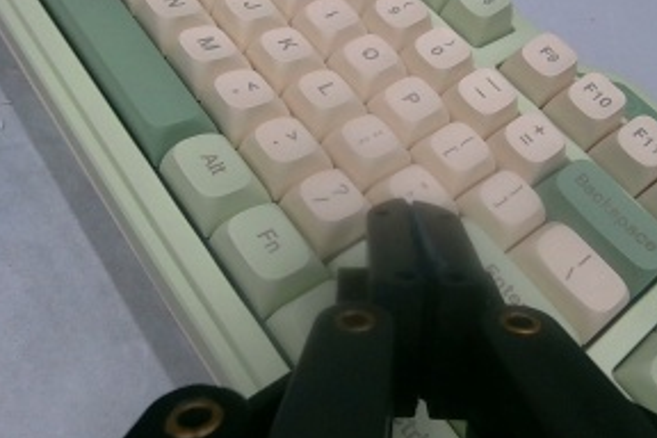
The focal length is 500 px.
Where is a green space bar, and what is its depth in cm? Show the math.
Pixel: (163, 117)
Edge pixels: (86, 63), (141, 27)
Size in the image = √((141 − 86)² + (63 − 27)²) = 66 px
Actual size ≈ 1.7 cm
Distance from the camera = focal length × actual size ÷ size in the image = 500 × 1.7 ÷ 66 = 12.9 cm
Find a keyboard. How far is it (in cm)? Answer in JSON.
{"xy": [277, 90], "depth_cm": 13.4}
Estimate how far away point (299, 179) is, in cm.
11.7
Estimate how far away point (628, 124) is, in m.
0.137
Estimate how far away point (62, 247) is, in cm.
12.5
